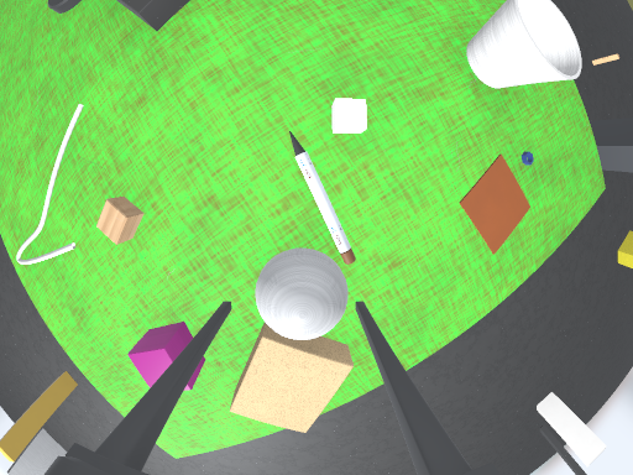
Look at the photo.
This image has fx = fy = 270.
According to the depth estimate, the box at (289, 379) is 8 in from the camera.
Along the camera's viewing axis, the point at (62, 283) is 8 in out.
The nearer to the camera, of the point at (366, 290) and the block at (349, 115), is the block at (349, 115).
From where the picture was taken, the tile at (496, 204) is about 9 in away.
